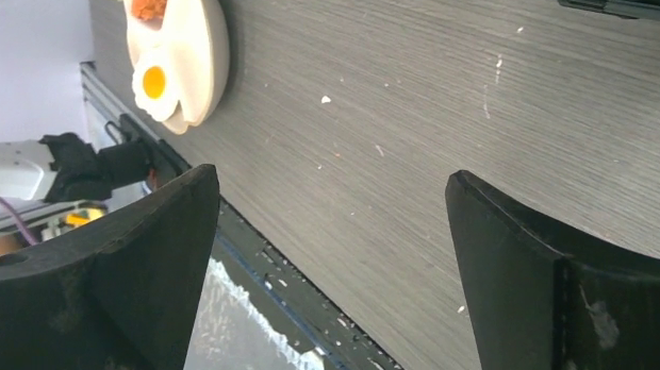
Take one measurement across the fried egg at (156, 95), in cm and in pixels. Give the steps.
True span ≈ 8.7 cm
Endpoints: (146, 51), (163, 120)
Apparent span = sqrt((163 - 146)^2 + (120 - 51)^2) = 71 px
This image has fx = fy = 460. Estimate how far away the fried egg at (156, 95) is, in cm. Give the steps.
Depth = focal length * true span / apparent span = 460 * 8.7 / 71 = 56.4 cm
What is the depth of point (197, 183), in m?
0.128
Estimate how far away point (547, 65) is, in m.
0.238
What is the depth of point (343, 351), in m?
0.439
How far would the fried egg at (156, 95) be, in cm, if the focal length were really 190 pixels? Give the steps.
Depth = focal length * true span / apparent span = 190 * 8.7 / 71 = 23.3 cm
